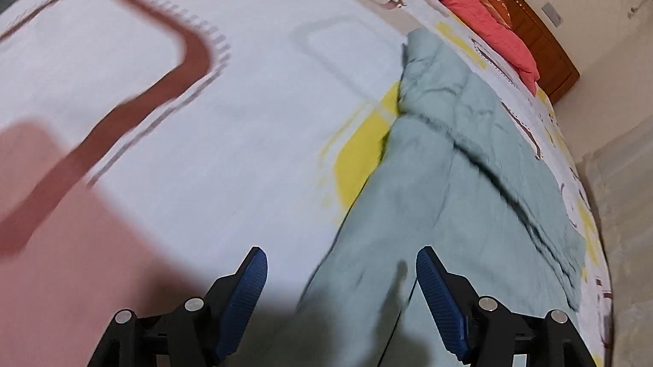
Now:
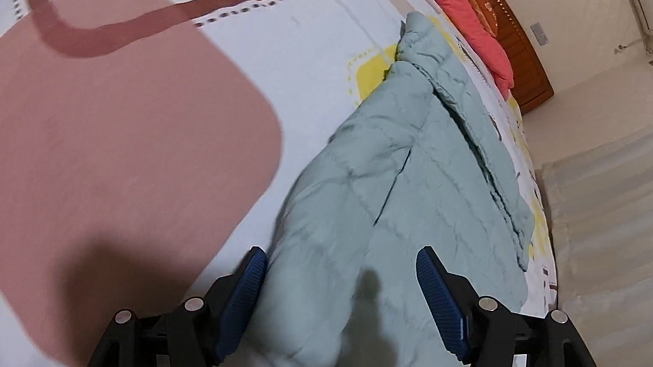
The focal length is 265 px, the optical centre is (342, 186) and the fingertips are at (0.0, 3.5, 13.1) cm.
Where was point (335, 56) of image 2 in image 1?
[299, 148]
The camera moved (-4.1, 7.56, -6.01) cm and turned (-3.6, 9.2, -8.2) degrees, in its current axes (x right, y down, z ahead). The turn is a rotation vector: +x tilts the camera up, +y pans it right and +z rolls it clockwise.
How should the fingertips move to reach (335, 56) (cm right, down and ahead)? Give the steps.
Match in image 1: (299, 148)
Lens distortion: small
With the camera's turn undone = (299, 148) rotated by (3.6, -9.2, 8.2) degrees = (261, 120)
Shift in x = 261 - 335 = -74 px
Pixels from centre = 261 - 342 = -81 px
Depth = (focal length × move right - pixels from centre × move ahead) / shift = (265 × (-4.1) - (-81) × (-6.01)) / (-74) = (-1086.5 - 486.81) / (-74) = -1573.31 / (-74) = 21.3 cm
Right of the camera ≈ -0.6 cm
Down from the camera ≈ -11.3 cm
Offset = (right, down, depth) - fingertips = (-0.6, -11.3, 21.3) - (0.0, 3.5, 13.1) = (-0.6, -14.8, 8.2) cm
Would closing now pinch that exact spot? no
